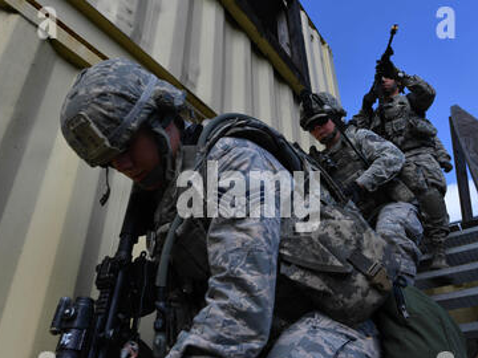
**In this picture, how far from the camera is the backpack at 304,257? [mm] A rough figure will do.**
782

**Distance between the combat helmet at 117,110 and the backpack at 304,257 please
[mm] A rough figure will do.**
566

